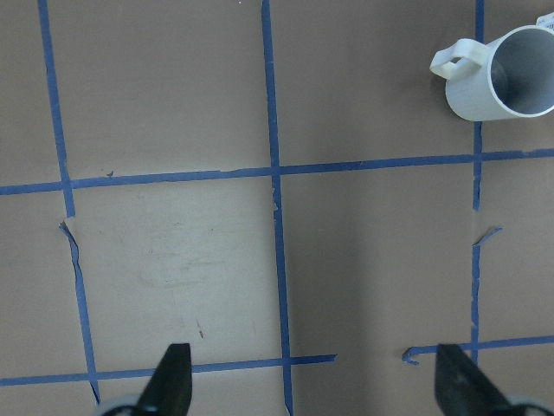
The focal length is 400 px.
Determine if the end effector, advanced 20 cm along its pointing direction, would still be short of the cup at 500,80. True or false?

True

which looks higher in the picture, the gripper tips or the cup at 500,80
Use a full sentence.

The cup at 500,80 is higher in the picture.

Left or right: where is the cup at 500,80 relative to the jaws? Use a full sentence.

To reach the cup at 500,80, the hand has to go right.

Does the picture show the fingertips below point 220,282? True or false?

True.

